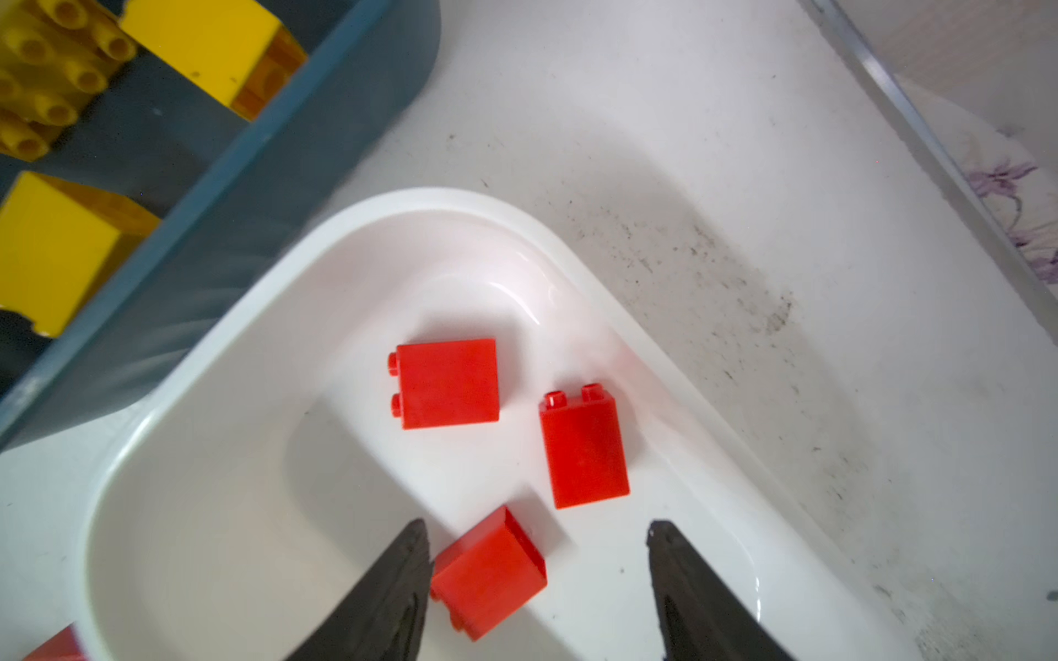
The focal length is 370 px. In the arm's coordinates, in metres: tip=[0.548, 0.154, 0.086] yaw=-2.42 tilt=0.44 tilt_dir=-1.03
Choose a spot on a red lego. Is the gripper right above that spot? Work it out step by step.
Red lego: at (486, 571)
Where the gripper would land: (517, 442)
Gap right in the image ≈ -0.014 m
Gap up in the image ≈ -0.046 m
Image right, in the arm's axes = (cos(yaw), sin(yaw)) = (cos(-2.42), sin(-2.42)) = (-0.751, -0.661)
Image up, in the arm's axes = (-sin(yaw), cos(yaw)) = (0.661, -0.751)
Move = gap right × image right + gap up × image up = -0.014 × (-0.751, -0.661) + (-0.046) × (0.661, -0.751) = (-0.020, 0.044) m
Goal = tip + move = (0.548, 0.154) + (-0.020, 0.044) = (0.528, 0.198) m
Length of the move = √((-0.020)² + 0.044²) = 0.048 m
Lined up (within 0.02 m)? 0.048 ≥ 0.02, so no
